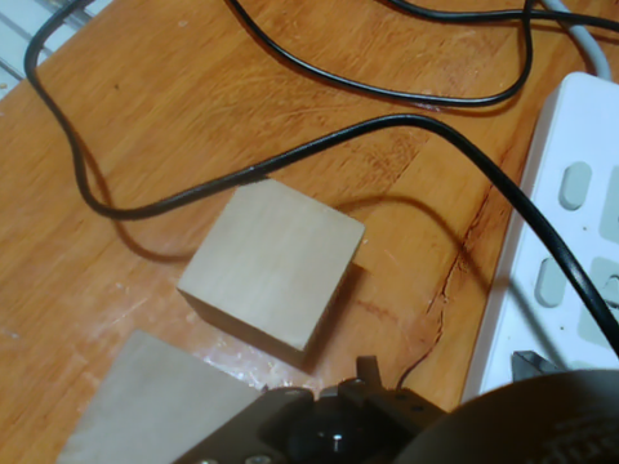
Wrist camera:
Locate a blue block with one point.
Not found
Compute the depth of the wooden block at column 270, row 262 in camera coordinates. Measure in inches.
Approximately 7.9 in
